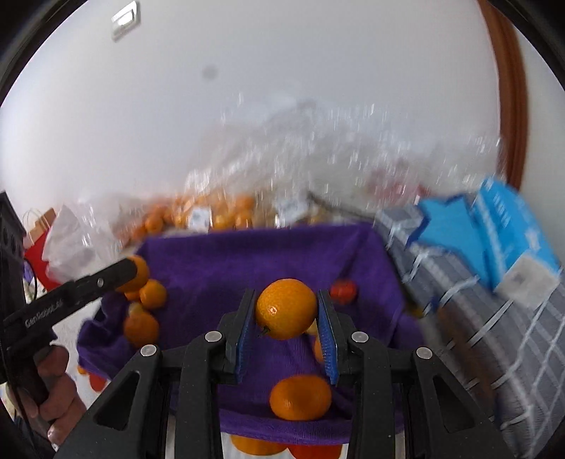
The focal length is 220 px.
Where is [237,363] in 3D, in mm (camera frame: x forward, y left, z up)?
(68, 18, -44)

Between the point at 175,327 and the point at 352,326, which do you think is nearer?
the point at 352,326

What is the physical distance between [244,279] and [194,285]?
2.63 inches

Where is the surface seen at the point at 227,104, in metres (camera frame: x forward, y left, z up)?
(0.327, 0.107, 0.245)

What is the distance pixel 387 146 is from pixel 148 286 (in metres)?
0.397

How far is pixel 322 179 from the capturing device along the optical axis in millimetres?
316

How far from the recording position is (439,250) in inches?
6.69

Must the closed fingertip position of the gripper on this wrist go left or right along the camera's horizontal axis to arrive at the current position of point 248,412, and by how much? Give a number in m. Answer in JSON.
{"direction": "left", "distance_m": 0.030}

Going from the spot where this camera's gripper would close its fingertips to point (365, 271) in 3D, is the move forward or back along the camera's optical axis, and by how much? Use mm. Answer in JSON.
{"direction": "forward", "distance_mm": 76}

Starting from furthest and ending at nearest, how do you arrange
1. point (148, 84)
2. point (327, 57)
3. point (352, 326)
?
point (148, 84), point (327, 57), point (352, 326)

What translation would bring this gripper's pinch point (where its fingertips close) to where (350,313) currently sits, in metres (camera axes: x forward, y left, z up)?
(0.054, -0.057, -0.029)

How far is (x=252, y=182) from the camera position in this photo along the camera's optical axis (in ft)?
1.151

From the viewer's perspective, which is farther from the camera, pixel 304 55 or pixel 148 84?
pixel 148 84

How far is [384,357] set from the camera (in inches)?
2.50

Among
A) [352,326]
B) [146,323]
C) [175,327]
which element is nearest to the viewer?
[352,326]

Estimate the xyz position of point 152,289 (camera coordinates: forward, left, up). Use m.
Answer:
(0.213, 0.155, -0.057)

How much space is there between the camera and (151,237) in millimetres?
293

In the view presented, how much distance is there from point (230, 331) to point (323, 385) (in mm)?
78

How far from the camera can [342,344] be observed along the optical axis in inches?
2.90

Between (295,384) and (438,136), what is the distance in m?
0.452

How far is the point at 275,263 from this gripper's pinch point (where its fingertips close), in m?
0.125

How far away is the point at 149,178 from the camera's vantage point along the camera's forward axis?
423mm

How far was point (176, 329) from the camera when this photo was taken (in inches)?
7.75

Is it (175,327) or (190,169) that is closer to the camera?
(175,327)

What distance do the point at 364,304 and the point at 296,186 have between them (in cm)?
20.3

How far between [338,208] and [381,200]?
0.211 feet

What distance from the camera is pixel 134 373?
0.165ft
